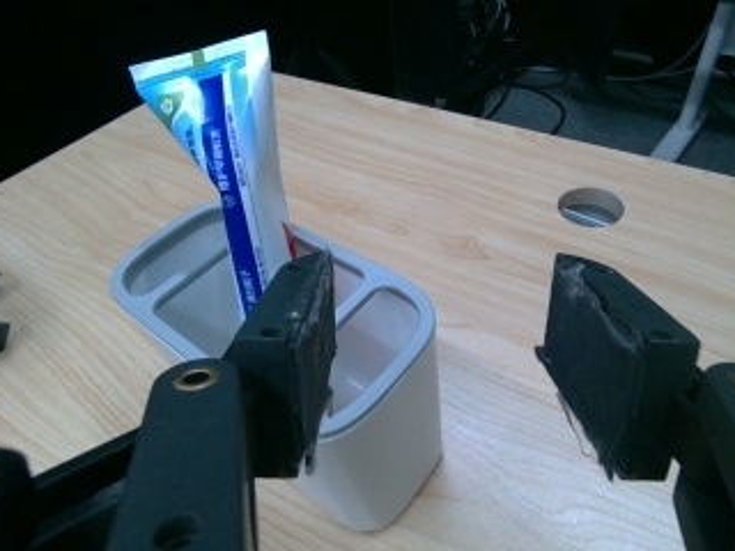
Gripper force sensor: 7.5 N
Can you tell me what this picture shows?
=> A robot gripper with two black fingers is open over a desk, near a pale divided holder with a blue and white toothpaste tube standing in it.
From where the camera is, is point (x=168, y=324) the more distant one compared to the holder located at (x=380, y=384)? Yes or no?
=> yes
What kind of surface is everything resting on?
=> It's a light wood-grain tabletop with a round hole in it.
What is the Euclidean distance between the holder located at (x=380, y=384) and the toothpaste tube located at (x=228, y=161) (millimeters)? No need to be exact. Say it as you would aloud.
=> ninety-eight millimetres
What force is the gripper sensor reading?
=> 7.5 N
